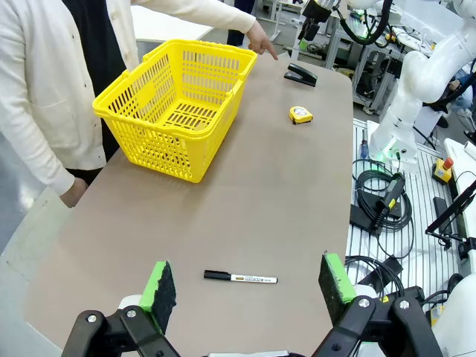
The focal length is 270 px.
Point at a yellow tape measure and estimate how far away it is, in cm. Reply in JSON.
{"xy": [300, 114], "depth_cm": 76.2}
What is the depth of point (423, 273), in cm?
64.4
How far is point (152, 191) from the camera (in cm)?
58.3
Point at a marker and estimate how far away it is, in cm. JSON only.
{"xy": [209, 274], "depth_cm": 47.2}
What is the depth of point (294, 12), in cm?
336.4
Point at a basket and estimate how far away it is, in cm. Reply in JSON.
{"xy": [169, 111], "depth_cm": 74.0}
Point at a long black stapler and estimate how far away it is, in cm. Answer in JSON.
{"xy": [300, 74], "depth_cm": 89.9}
